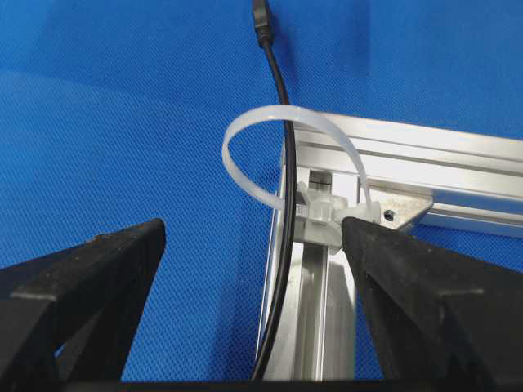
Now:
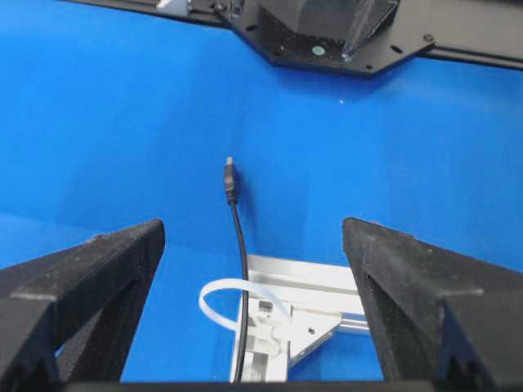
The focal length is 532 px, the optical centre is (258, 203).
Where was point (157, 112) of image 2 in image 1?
out of view
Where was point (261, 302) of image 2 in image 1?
[312, 172]
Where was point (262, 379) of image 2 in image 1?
[316, 283]
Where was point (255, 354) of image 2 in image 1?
[306, 245]
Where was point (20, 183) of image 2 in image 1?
out of view
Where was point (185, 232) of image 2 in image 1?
[198, 87]
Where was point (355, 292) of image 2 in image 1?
[454, 162]
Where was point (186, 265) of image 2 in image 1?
[199, 130]
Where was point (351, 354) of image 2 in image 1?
hidden
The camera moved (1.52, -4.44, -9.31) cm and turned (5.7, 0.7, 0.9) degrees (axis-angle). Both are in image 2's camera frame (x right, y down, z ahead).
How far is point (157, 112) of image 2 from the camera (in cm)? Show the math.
In image 1: out of view, so can't triangulate
Estimated depth ≈ 38.1 cm
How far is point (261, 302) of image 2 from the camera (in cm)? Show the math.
In image 1: (312, 172)
Lens distortion: small
With the camera's turn undone = (312, 172) rotated by (-5.7, -0.7, -0.9) degrees = (305, 224)
Disparity in y = 224 − 302 = -78 px
Pixels from centre = 224 − 203 = 21 px
Depth = (focal length × move down − pixels from centre × move ahead) / disparity = (532 × (-4.44) − 21 × (-9.31)) / (-78) = (-2362.08 − (-195.51)) / (-78) = -2166.57 / (-78) = 27.8 cm
